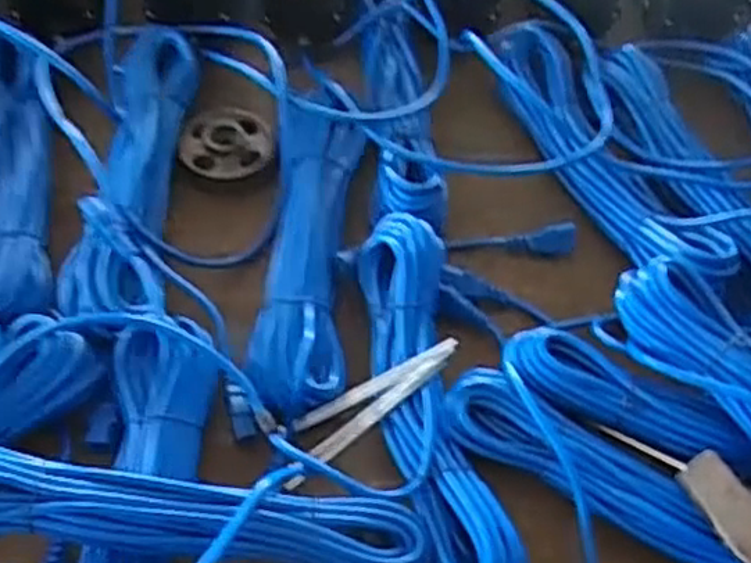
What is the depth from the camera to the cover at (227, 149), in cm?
83.5
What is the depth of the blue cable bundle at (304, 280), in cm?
76.5
